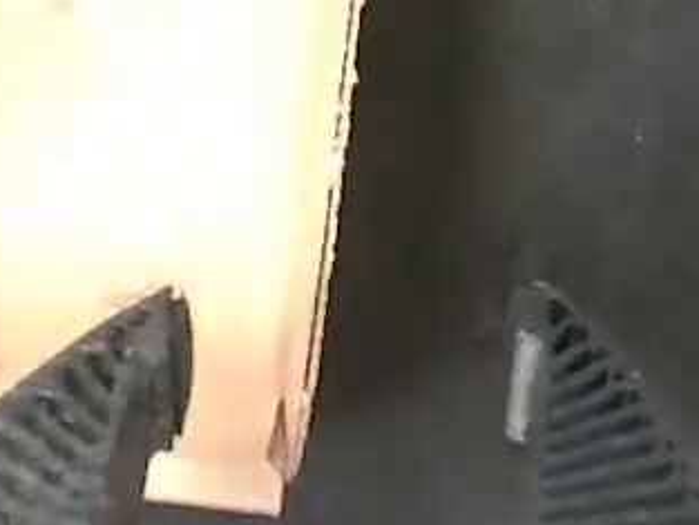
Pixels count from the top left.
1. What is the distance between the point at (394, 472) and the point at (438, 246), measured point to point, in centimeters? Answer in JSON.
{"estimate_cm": 4.3}
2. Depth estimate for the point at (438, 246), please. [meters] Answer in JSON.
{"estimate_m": 0.191}
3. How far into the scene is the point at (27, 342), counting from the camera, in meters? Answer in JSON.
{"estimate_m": 0.189}
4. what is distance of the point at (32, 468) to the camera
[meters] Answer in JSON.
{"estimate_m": 0.100}
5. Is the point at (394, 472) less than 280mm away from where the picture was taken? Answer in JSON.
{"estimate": true}
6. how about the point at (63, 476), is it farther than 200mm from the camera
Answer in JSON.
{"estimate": false}
